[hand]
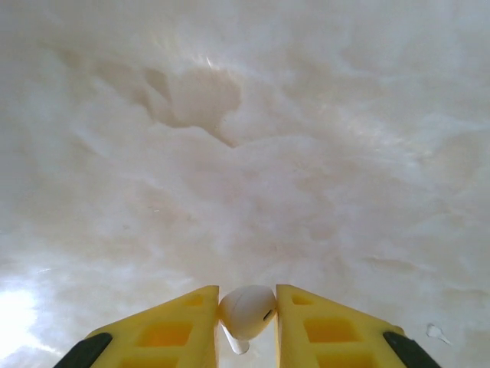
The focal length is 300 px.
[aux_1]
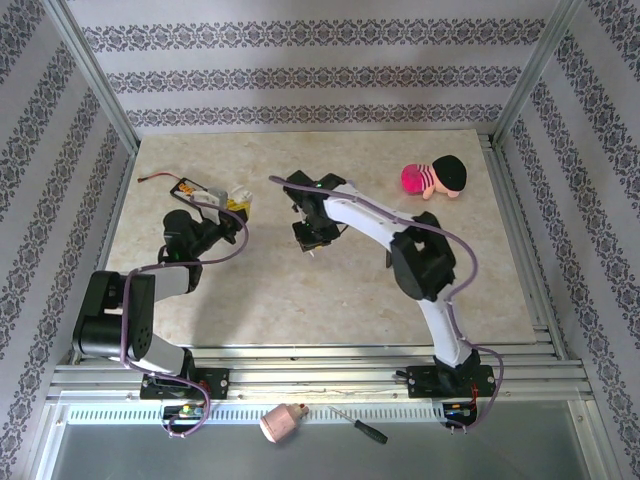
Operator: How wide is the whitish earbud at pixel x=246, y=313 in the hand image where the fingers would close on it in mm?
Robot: Roughly 14 millimetres
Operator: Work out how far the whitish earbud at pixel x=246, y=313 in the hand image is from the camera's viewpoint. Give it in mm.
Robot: Roughly 81 millimetres
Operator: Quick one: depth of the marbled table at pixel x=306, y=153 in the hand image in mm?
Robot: Roughly 124 millimetres
